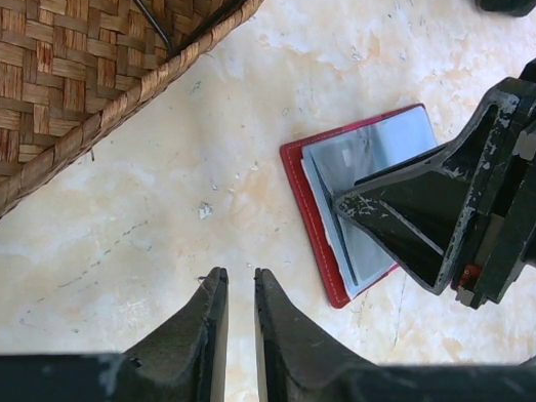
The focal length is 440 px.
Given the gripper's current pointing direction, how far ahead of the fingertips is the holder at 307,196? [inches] 3.9 inches
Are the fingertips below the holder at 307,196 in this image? yes
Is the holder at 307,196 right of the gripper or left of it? right
